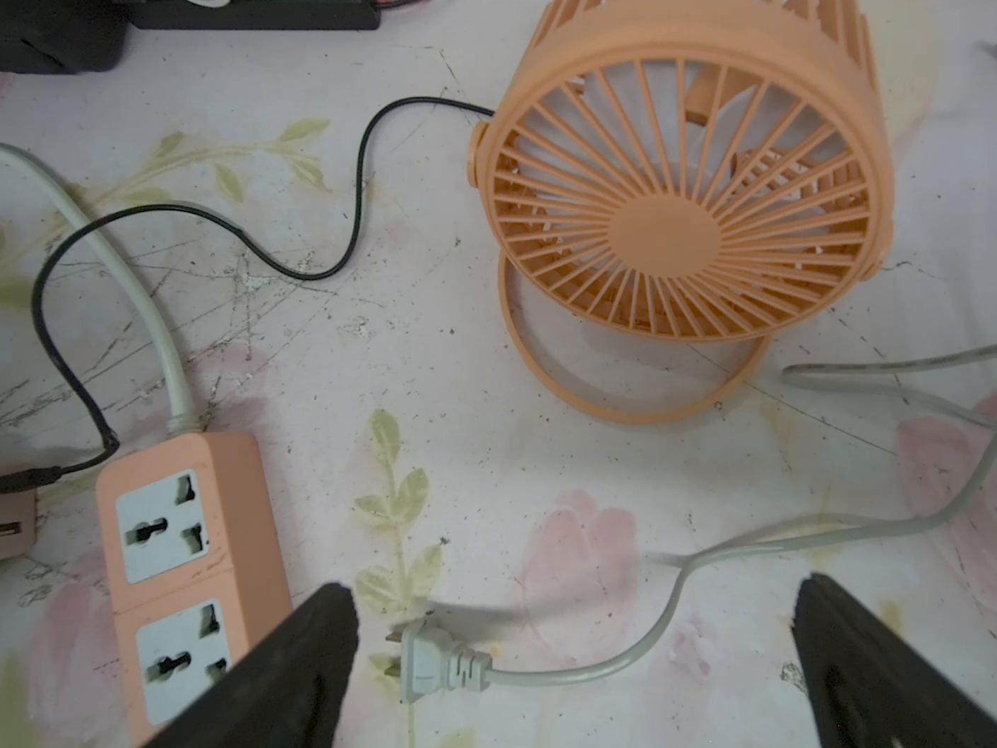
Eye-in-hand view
Would it be accurate to say the white two-pin plug is farther from the camera than the orange fan?
Answer: Yes.
If the gripper were directly over the orange fan but should be over the power strip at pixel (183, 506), which way should it shift to correct the error, right or left?
Answer: Left.
To put a marker next to the orange fan on the side farthest from the power strip, should it go on the right or left of the orange fan in the photo?
Answer: Right.
If the orange fan were picked up and set down right beside the white two-pin plug, would it have moved mostly toward the camera or away from the camera?
Answer: Away from the camera.
